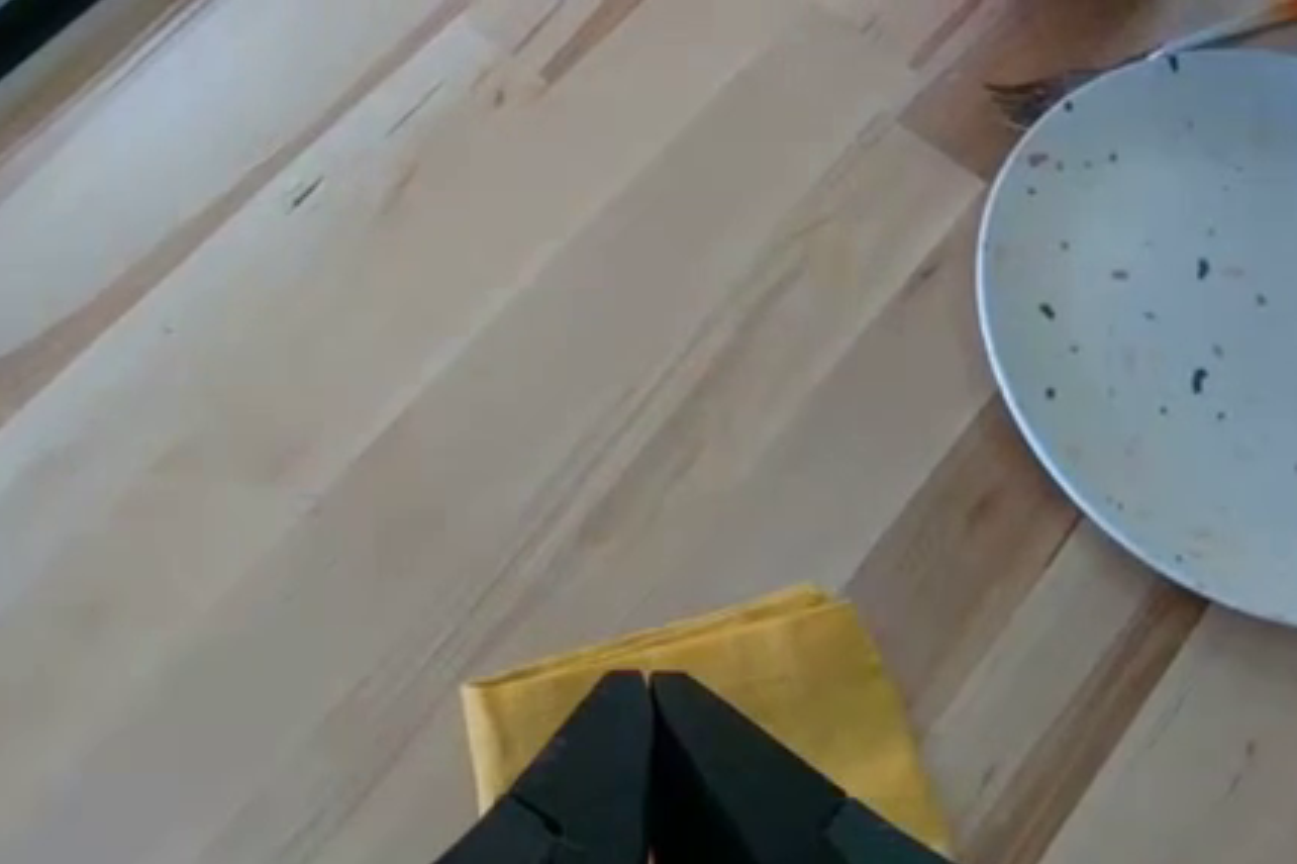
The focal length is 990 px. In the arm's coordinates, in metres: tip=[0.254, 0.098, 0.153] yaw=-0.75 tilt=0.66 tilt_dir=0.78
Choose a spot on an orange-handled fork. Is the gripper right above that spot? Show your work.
Orange-handled fork: at (1053, 86)
Spot straight below the gripper: (595, 807)
Offset right in the picture: about 0.162 m
Offset up in the picture: about 0.247 m
Picture right, in the arm's axes = (cos(yaw), sin(yaw)) = (cos(-0.75), sin(-0.75)) = (0.732, -0.682)
Picture up, in the arm's axes = (-sin(yaw), cos(yaw)) = (0.682, 0.732)
Move = offset right * picture right + offset up * picture up = 0.162 * (0.732, -0.682) + 0.247 * (0.682, 0.732) = (0.287, 0.070) m
Goal = tip + move = (0.254, 0.098) + (0.287, 0.070) = (0.541, 0.168) m
Distance to move = sqrt(0.287^2 + 0.070^2) = 0.295 m
Lined up (within 0.02 m)? 0.295 >= 0.02, so no
